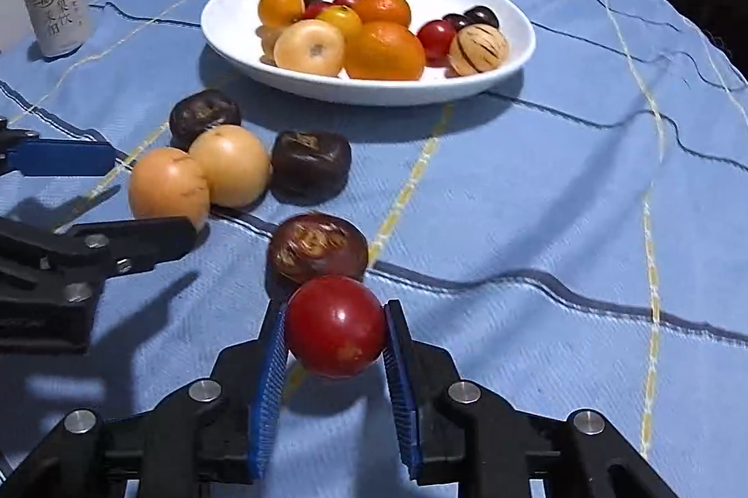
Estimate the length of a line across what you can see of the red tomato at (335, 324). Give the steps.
Actual size ≈ 2.9 cm
Edges: (335, 276), (335, 377)
Size in the image = 377 − 276 = 101 px
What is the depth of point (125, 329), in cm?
15.8
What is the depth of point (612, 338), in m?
0.151
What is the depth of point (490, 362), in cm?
14.6
